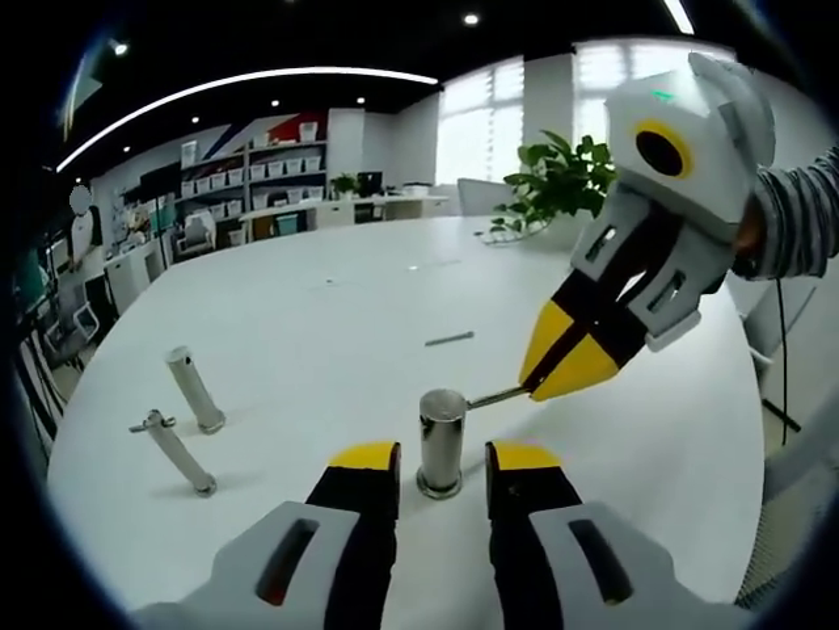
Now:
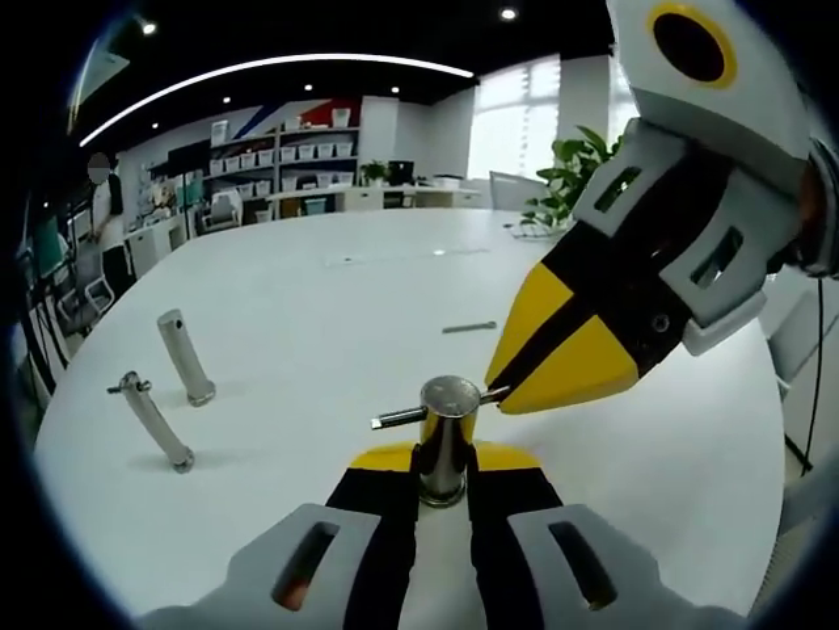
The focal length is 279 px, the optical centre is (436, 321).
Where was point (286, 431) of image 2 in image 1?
[297, 448]
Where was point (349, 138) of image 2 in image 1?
[317, 152]
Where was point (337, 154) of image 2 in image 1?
[306, 168]
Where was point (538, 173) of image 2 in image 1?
[505, 179]
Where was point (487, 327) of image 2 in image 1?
[465, 337]
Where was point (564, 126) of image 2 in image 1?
[529, 128]
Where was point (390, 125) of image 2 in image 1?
[356, 136]
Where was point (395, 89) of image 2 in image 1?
[361, 100]
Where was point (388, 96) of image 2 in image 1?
[354, 107]
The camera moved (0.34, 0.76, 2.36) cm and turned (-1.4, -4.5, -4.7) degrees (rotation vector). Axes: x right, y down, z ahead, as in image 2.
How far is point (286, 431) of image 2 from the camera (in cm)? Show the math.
Match in image 1: (297, 448)
Lens distortion: too large to triangulate
Depth by eye ~ 13.6 cm
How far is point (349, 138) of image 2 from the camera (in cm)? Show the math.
Match in image 1: (317, 152)
Lens distortion: too large to triangulate
Depth by eye ~ 409.0 cm
